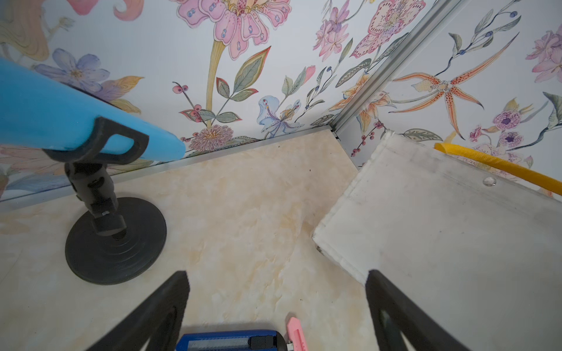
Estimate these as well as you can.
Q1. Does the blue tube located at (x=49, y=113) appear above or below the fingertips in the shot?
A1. Above.

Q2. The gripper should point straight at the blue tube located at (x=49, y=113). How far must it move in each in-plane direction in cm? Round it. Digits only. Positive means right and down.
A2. [-11, -7]

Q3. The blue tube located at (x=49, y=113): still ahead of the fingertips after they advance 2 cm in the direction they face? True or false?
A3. True.

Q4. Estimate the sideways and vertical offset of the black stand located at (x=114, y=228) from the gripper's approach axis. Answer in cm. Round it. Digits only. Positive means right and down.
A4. [-15, 3]

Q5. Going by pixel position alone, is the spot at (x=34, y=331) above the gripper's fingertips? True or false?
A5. False.

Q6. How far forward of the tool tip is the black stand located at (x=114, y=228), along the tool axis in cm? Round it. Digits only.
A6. 7

